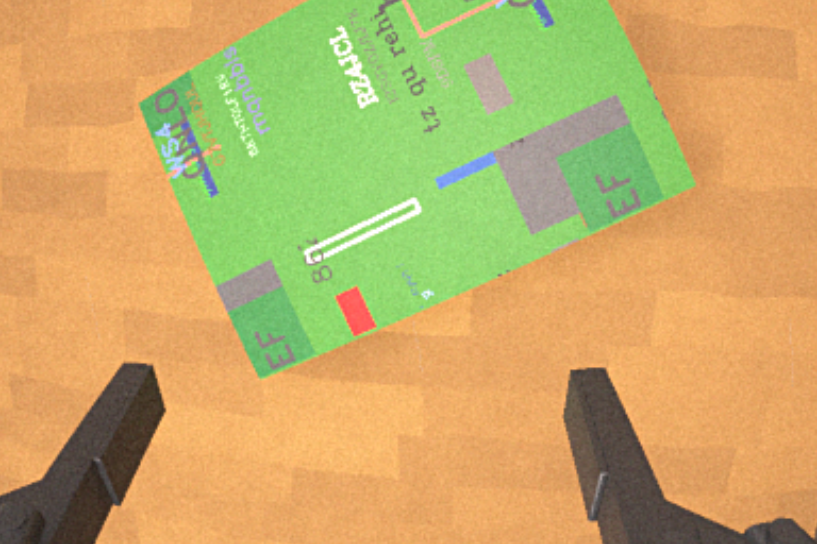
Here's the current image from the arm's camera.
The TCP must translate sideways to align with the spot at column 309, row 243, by 3 centimeters to the left.
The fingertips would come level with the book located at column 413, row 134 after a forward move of 14 centimeters.
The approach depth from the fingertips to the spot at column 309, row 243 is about 13 centimeters.
